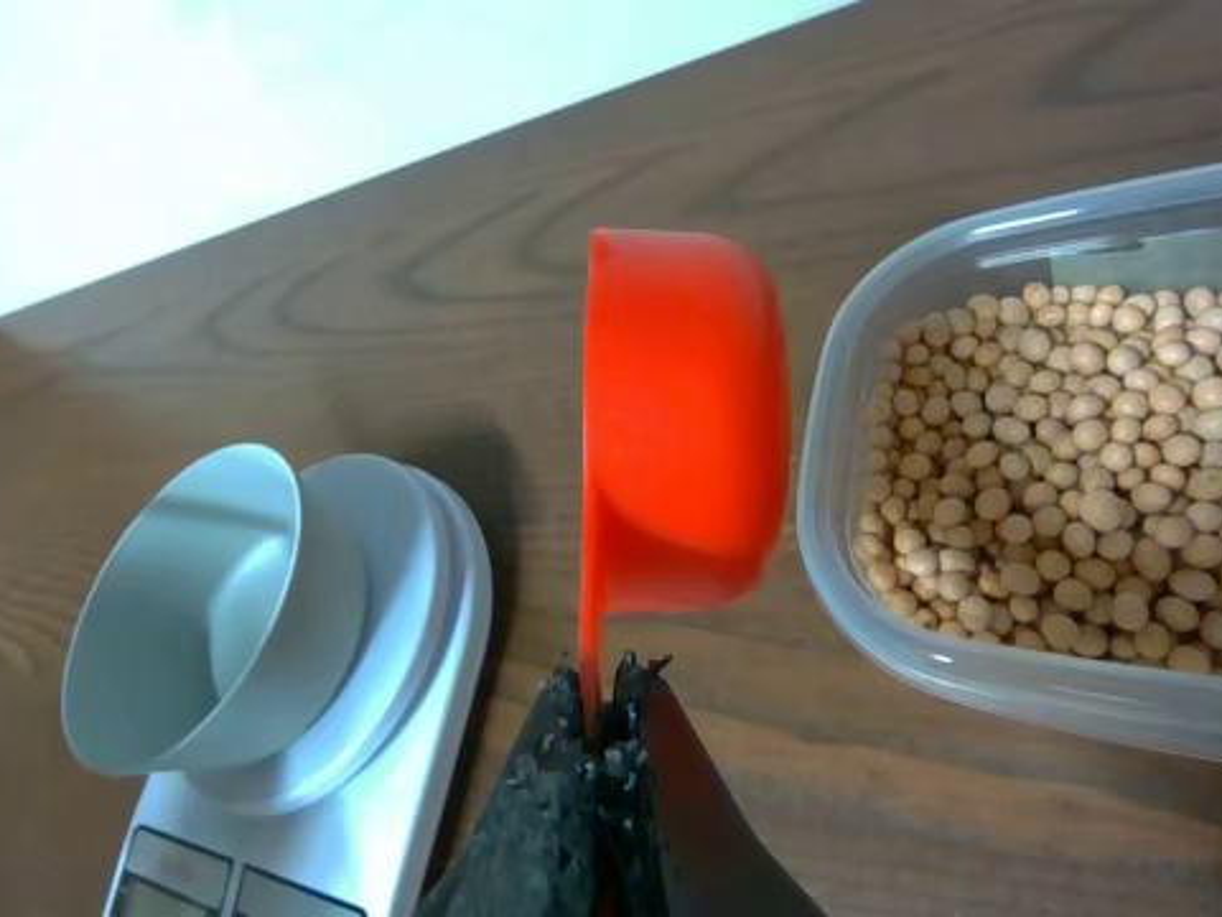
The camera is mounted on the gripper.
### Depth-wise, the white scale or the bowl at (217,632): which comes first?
white scale

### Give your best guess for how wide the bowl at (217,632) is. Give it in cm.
11.2

